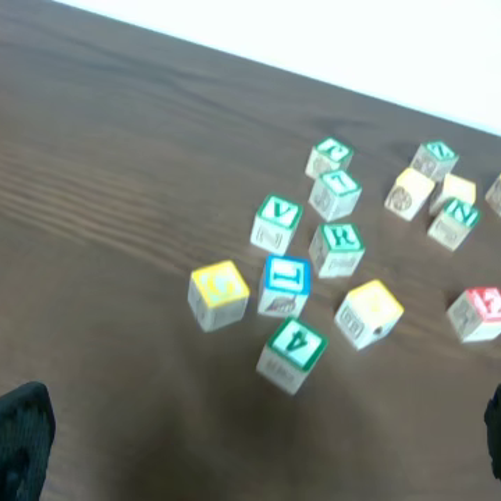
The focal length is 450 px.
Prompt: Hey, how wide's the pale cube at pixel x=280, y=213?
Response: 3.1 centimetres

Prompt: Find the real distance, not the image one, between the plain yellow block at pixel x=217, y=279 and the pale cube at pixel x=280, y=213.
Response: 8.2 centimetres

Prompt: Does the width of the plain yellow block at pixel x=217, y=279 exceed 5 centimetres? Yes or no?
Response: No

